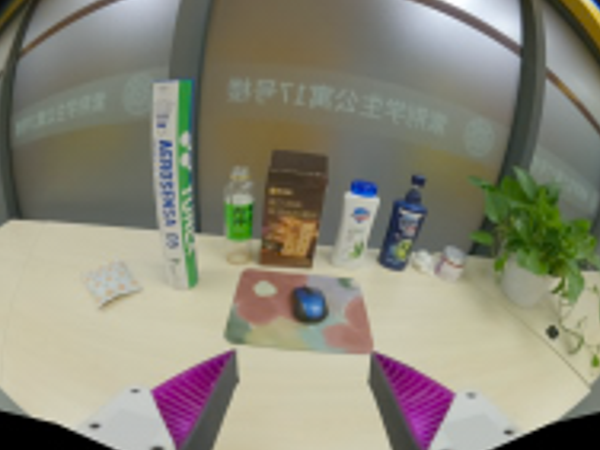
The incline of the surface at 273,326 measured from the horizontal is 1°.
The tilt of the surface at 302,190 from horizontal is 89°.
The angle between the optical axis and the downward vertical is 63°.
